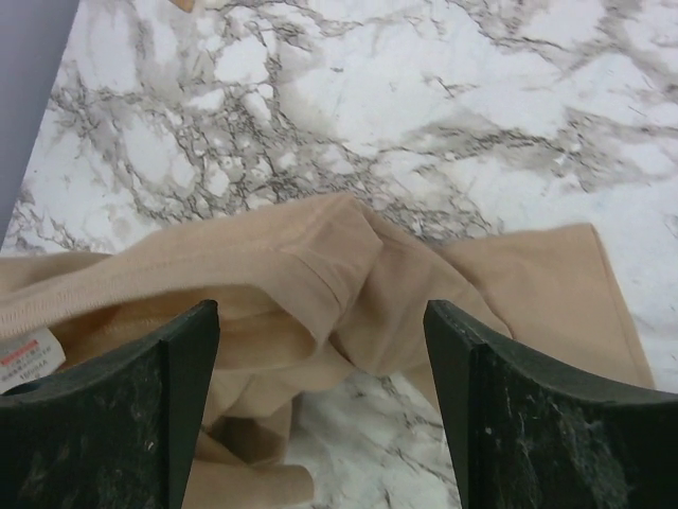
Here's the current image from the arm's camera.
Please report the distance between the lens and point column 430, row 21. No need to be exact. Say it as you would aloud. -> twenty-six centimetres
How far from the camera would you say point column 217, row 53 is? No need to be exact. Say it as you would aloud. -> thirty-five centimetres
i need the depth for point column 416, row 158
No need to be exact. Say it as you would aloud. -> twenty-six centimetres
